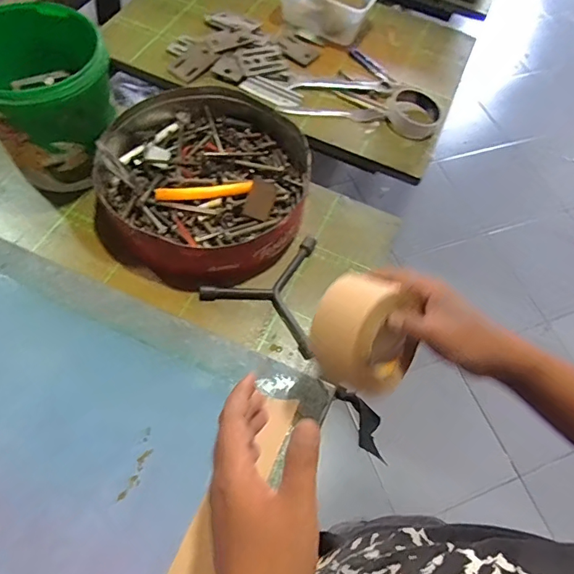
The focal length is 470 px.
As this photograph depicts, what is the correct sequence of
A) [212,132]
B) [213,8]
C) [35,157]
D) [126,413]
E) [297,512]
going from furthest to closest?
[213,8] → [212,132] → [35,157] → [126,413] → [297,512]

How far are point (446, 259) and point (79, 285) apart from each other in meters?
1.668

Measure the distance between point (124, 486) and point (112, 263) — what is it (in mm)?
267

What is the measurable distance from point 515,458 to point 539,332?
1.710 ft

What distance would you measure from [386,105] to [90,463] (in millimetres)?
647

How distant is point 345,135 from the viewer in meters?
0.727

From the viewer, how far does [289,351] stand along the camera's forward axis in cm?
54.4

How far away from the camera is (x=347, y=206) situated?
0.653 meters

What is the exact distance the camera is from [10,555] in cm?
40.0

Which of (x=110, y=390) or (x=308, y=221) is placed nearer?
(x=110, y=390)

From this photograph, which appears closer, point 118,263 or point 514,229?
point 118,263

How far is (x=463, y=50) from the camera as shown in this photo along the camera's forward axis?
85.9cm

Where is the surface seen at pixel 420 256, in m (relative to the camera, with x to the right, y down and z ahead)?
(0.560, -0.128, 1.961)

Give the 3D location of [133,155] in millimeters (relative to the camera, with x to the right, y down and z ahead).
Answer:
(-207, -177, 631)

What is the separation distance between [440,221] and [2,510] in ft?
6.005

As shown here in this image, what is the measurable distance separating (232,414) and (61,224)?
0.414m

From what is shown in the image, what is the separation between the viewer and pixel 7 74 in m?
0.604

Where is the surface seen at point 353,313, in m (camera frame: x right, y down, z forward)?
(0.053, 0.021, 0.372)

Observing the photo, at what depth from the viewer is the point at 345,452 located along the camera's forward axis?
1.380 metres

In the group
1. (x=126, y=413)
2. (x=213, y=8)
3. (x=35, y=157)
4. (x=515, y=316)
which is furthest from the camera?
(x=515, y=316)

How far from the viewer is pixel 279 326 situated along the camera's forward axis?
1.830 feet

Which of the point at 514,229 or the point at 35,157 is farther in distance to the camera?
the point at 514,229

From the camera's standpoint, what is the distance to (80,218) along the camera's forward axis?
604 mm
